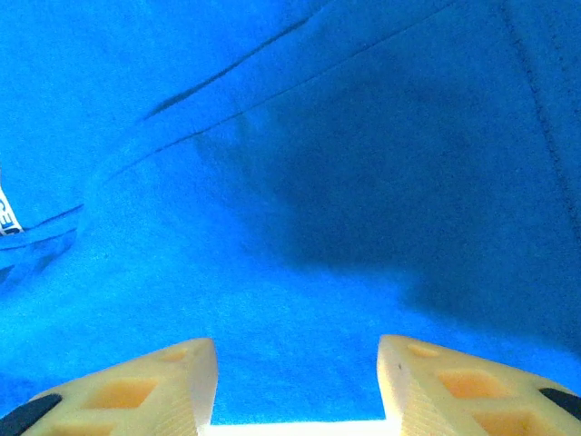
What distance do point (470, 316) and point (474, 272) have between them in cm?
1.3

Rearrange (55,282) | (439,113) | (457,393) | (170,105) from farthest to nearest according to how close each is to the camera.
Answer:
(55,282), (170,105), (439,113), (457,393)

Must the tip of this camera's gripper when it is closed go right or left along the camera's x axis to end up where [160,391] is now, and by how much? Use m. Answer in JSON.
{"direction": "left", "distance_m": 0.026}

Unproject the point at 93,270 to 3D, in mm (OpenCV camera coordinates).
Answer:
(-77, 20, 136)

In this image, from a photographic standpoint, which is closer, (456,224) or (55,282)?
(456,224)

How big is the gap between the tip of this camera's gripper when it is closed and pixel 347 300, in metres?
0.026

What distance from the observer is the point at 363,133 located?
10.0 cm

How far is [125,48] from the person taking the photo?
0.118 metres

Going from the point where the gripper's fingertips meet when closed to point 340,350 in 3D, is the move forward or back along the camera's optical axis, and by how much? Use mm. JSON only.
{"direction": "forward", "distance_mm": 23}

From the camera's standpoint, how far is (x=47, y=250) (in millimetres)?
148

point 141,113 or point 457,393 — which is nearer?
point 457,393

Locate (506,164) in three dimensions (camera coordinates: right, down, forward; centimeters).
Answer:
(5.5, -1.4, 9.0)

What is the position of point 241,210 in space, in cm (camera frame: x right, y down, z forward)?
(-1.7, -0.2, 11.7)

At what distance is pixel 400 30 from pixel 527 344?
0.093m

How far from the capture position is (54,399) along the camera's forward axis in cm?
6.2

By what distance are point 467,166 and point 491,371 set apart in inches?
1.99

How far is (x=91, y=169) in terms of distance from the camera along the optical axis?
13.3cm

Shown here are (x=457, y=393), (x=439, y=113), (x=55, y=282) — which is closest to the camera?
(x=457, y=393)

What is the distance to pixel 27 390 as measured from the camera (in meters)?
0.172

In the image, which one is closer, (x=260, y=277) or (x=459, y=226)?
(x=459, y=226)

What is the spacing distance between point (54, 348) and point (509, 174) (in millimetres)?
192

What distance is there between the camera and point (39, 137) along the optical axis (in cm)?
13.8

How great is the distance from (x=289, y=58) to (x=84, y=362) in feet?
0.503

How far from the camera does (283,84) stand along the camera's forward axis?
0.340 ft

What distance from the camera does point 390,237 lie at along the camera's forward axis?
4.08 inches

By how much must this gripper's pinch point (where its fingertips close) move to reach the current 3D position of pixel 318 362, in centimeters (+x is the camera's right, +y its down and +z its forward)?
(0.7, 1.3, 2.6)

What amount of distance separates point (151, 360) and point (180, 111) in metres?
0.076
